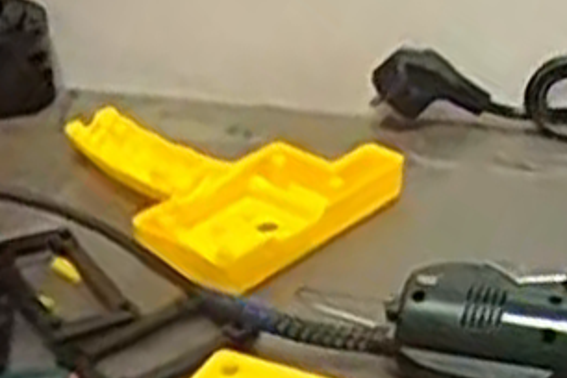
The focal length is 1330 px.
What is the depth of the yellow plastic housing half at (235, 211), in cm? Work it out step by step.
Edges: (65, 134), (403, 181)
True span ≈ 16.3 cm
Span in the image = √((403 − 65)² + (181 − 134)²) = 341 px
Distance = focal length × true span ÷ span in the image = 1330 × 16.3 ÷ 341 = 63.6 cm
